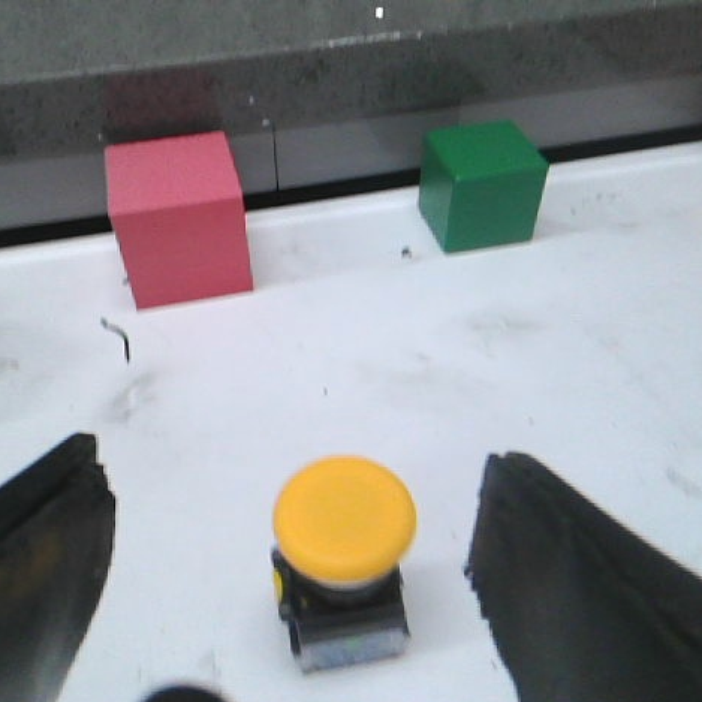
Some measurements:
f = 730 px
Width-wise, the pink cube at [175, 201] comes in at 57 millimetres.
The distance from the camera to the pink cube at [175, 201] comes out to 325 millimetres.
